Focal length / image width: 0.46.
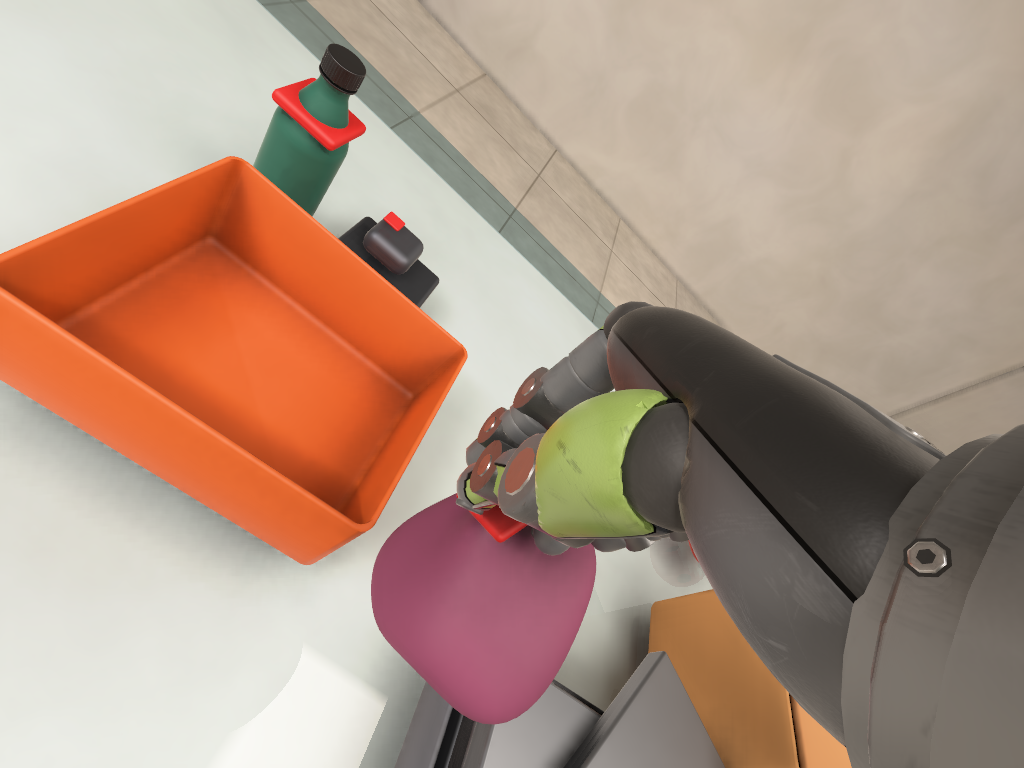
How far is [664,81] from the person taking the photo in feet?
8.91

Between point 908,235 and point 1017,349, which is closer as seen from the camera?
point 908,235

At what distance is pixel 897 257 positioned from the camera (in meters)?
2.97

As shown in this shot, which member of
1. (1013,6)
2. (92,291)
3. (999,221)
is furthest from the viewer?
(999,221)

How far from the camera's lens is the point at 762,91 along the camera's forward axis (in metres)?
2.63

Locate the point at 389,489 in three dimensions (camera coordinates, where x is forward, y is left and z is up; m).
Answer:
(0.298, 0.075, -0.064)

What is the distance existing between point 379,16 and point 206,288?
2.68 metres

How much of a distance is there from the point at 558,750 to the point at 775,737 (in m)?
0.18

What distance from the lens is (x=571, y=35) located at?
2694 mm

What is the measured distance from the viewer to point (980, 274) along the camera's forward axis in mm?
2907

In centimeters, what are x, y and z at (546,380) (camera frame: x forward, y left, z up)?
(15.4, -1.1, 0.1)

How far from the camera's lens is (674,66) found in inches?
104.74

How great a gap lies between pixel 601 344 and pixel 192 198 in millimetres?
328

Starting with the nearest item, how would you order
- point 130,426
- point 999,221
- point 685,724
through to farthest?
1. point 130,426
2. point 685,724
3. point 999,221

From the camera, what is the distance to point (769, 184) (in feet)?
9.52

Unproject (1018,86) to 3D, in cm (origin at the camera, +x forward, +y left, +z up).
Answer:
(235.3, -244.0, 143.3)

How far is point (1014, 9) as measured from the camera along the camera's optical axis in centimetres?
219.9

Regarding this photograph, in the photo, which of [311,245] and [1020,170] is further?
[1020,170]

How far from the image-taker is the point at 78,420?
27.8 cm

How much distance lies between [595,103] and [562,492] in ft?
10.73

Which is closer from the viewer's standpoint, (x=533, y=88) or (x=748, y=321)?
(x=533, y=88)

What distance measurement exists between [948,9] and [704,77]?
1.05m

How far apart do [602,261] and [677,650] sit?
8.125 ft
